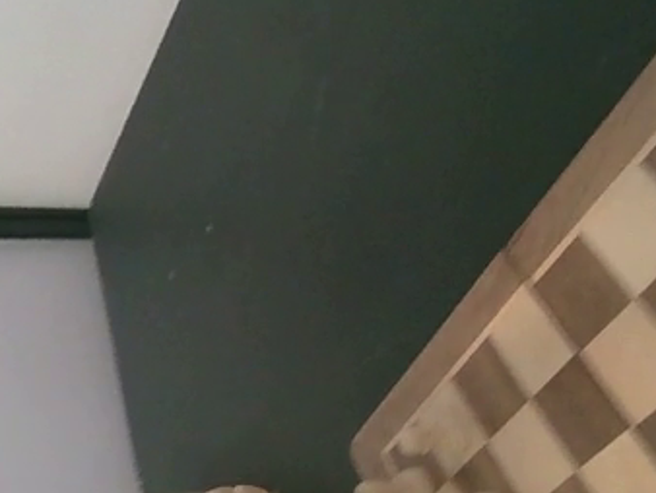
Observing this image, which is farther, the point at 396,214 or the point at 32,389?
the point at 32,389

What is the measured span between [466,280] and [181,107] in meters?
0.355

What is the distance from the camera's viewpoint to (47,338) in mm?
828

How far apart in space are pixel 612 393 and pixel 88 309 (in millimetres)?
719

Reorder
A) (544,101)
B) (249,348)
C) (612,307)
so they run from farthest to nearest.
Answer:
1. (249,348)
2. (544,101)
3. (612,307)

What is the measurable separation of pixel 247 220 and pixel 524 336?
0.276 m

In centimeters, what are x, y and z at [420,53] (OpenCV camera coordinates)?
(4.3, -9.1, 38.3)

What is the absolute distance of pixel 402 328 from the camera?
390mm

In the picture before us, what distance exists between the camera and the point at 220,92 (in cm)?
56.8

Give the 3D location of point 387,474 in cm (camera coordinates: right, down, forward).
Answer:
(2.8, 10.8, 35.9)

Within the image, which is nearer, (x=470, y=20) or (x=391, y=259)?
(x=470, y=20)

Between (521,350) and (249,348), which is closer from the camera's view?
(521,350)

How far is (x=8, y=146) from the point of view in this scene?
768 mm

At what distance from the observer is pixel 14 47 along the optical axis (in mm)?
658

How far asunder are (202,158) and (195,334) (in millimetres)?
141

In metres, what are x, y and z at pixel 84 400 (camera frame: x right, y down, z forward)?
(-0.272, 0.172, 0.813)

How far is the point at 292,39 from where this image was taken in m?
0.484

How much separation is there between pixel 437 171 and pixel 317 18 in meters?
0.143

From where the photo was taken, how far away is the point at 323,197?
1.481 ft

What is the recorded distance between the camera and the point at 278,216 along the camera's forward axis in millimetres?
496

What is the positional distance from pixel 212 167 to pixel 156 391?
228 millimetres

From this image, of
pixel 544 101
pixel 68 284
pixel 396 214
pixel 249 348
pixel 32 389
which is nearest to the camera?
pixel 544 101

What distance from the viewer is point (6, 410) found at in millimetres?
765
